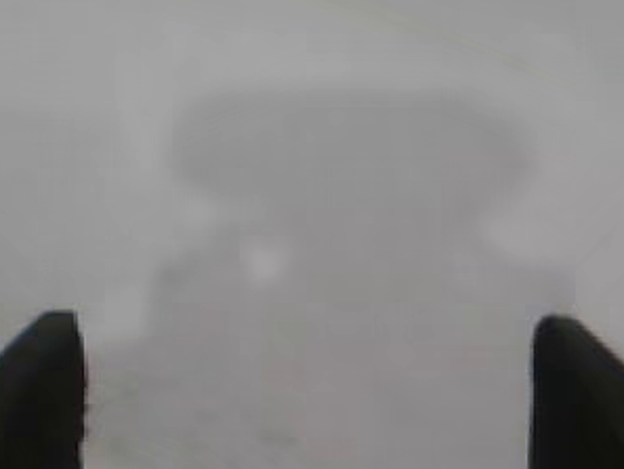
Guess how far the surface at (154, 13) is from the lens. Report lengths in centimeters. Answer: 26
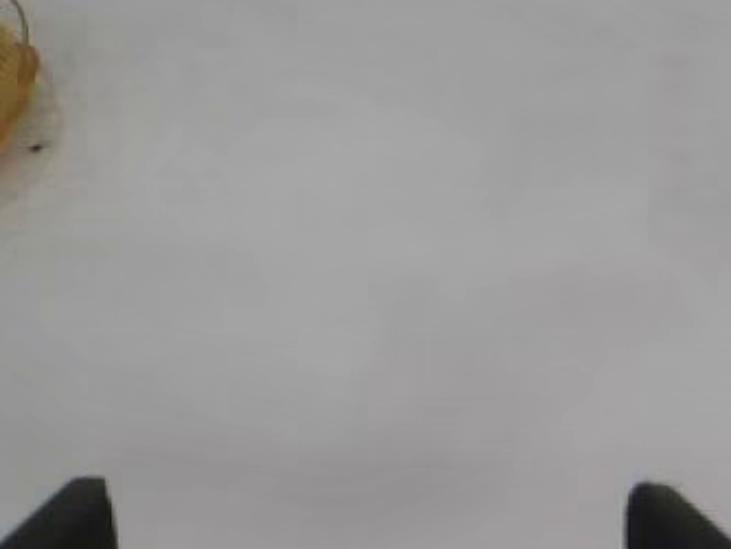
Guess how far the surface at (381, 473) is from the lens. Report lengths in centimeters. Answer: 39
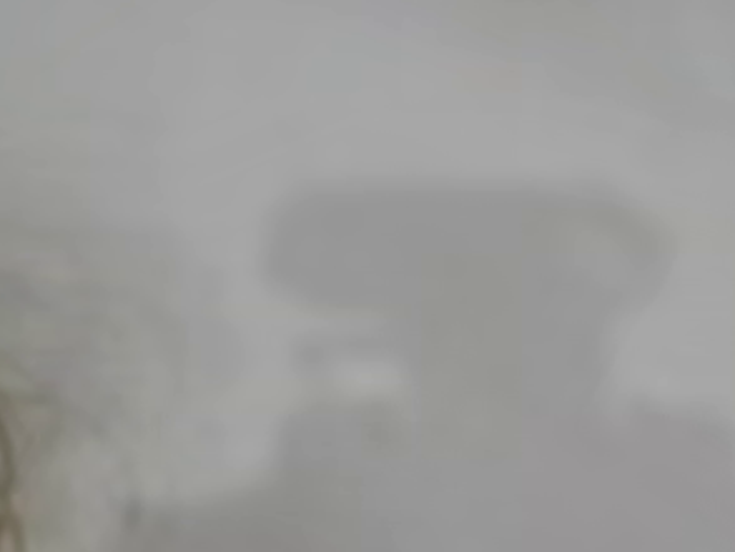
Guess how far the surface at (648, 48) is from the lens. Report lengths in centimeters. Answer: 27
